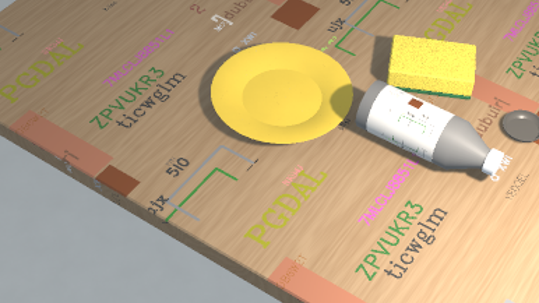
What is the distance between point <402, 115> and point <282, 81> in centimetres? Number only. 18.4
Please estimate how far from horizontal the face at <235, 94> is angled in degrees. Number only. 21
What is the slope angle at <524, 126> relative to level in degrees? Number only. 1
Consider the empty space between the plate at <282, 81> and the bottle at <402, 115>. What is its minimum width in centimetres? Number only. 1.9
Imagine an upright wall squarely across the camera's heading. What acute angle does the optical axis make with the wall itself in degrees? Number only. 41
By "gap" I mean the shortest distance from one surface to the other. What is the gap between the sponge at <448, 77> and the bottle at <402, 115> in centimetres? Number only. 3.2
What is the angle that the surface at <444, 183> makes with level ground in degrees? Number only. 0
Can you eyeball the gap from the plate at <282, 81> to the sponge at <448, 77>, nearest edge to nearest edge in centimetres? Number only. 4.7
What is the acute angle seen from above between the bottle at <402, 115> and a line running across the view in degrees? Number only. 34
